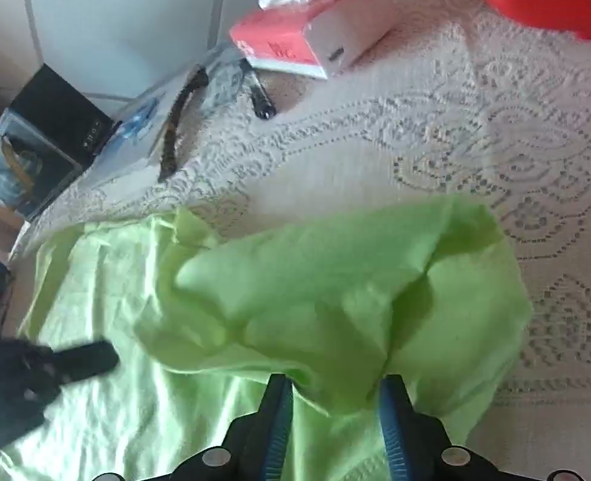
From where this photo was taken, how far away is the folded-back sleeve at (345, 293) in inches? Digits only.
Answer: 5.9
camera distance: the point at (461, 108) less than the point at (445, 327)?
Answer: no
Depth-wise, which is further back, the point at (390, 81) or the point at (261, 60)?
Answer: point at (261, 60)
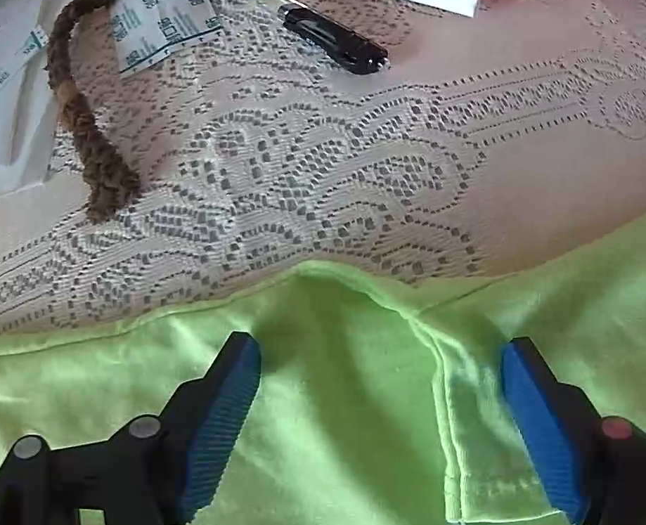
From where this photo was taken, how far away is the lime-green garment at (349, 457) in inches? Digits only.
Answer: 4.6
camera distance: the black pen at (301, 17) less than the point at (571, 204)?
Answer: no
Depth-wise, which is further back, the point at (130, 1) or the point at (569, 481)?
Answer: point at (130, 1)
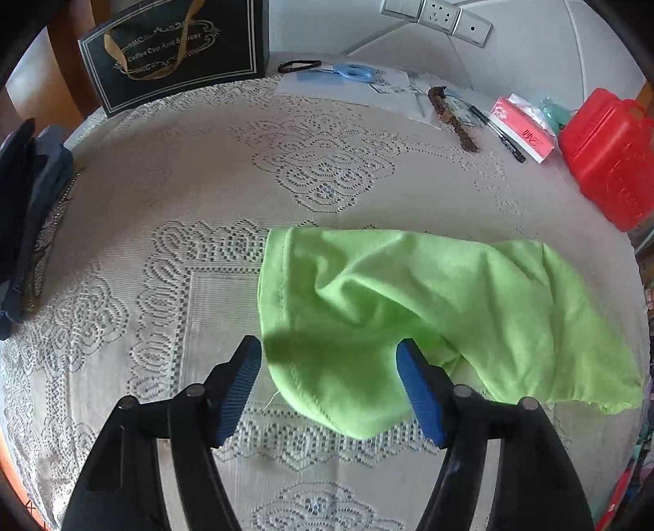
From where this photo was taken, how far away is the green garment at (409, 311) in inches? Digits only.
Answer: 5.1
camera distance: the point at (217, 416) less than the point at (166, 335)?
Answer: yes
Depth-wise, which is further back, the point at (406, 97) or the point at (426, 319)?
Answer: point at (406, 97)
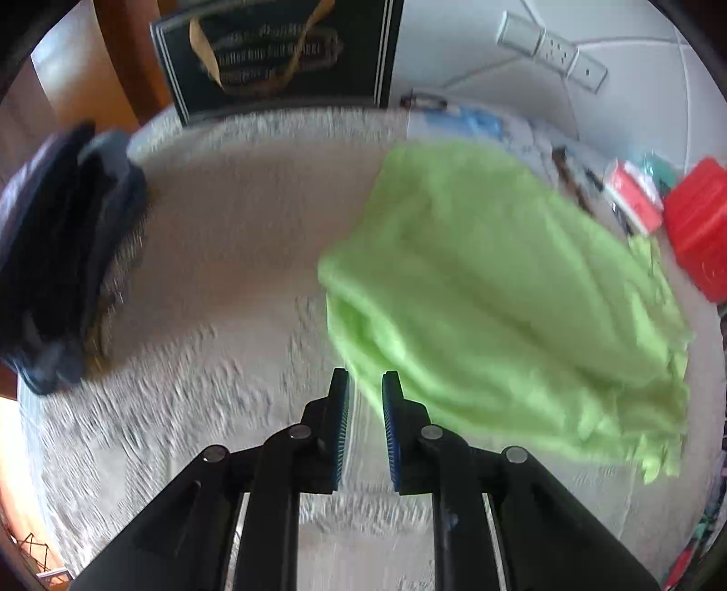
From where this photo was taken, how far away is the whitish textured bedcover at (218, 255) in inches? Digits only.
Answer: 8.1
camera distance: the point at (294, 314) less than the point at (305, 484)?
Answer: no
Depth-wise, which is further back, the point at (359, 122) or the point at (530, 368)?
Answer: point at (359, 122)
